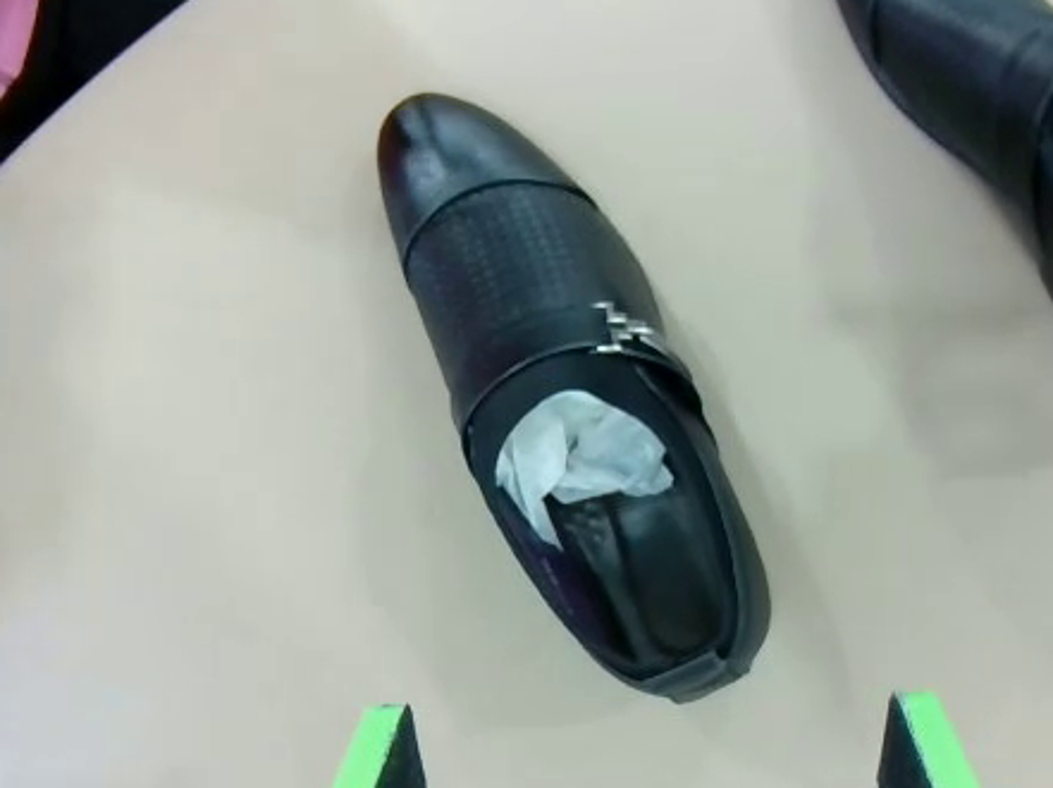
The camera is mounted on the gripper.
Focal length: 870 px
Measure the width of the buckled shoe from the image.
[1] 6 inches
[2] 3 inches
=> [2] 3 inches
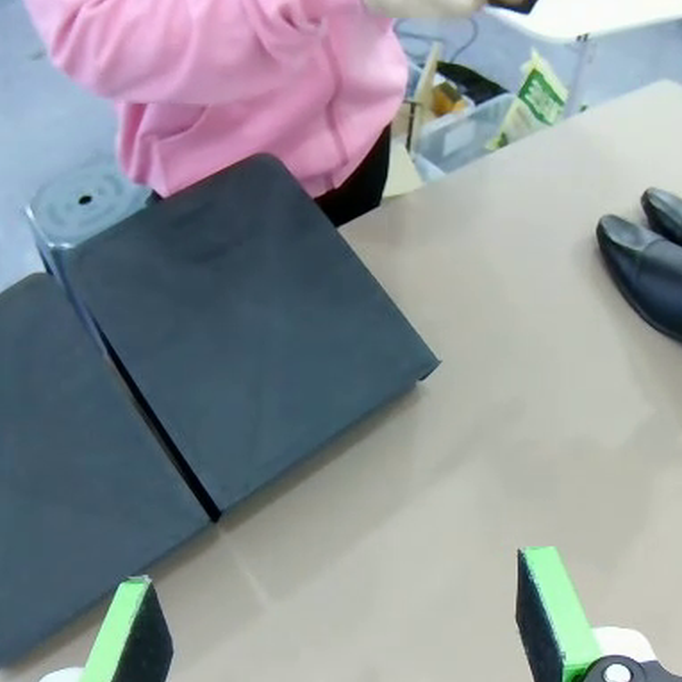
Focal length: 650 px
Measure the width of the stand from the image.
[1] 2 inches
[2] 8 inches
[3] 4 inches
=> [2] 8 inches
